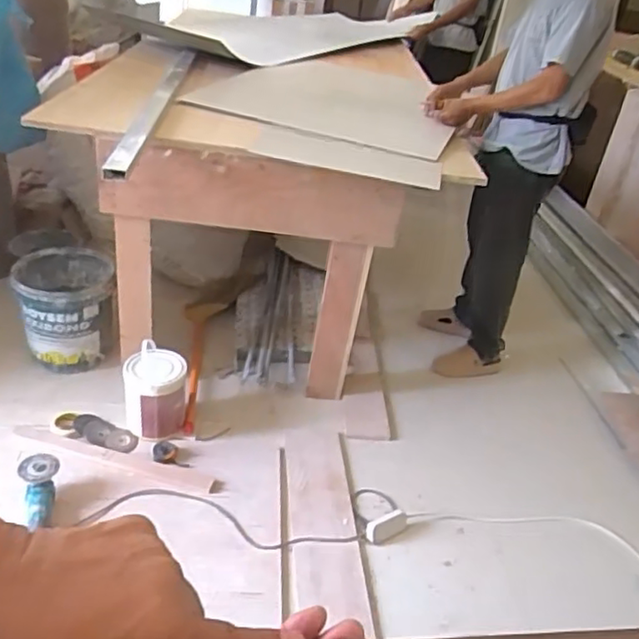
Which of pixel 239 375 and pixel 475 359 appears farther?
pixel 475 359

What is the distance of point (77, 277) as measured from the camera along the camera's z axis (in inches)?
86.57

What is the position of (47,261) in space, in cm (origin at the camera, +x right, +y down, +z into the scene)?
(-95.1, -20.2, 221.3)

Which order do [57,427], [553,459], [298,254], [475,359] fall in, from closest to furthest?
[57,427] < [553,459] < [475,359] < [298,254]

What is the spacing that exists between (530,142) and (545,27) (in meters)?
0.33

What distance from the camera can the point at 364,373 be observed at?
92.13 inches

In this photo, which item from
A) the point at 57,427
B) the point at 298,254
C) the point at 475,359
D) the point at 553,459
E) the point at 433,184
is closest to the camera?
the point at 433,184

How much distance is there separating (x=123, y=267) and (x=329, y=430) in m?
0.84

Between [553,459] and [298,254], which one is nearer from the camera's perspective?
[553,459]

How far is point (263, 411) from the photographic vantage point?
2081 millimetres

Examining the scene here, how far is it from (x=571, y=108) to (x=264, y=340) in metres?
1.28

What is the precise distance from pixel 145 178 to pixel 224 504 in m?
0.92

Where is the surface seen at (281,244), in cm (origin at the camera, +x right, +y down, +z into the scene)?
(-16.9, -33.6, 282.1)

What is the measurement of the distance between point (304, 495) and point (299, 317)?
0.88m

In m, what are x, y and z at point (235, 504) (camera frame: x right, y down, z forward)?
(-0.232, 0.510, 1.750)

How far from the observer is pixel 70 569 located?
11.13 inches

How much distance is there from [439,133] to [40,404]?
1.58 metres

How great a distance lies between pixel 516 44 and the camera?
199.3cm

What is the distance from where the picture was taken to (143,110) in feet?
5.82

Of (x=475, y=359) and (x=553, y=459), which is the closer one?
(x=553, y=459)

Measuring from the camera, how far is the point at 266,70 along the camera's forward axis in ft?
8.61

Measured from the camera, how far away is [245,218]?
1807 mm

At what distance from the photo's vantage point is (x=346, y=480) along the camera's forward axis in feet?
6.00
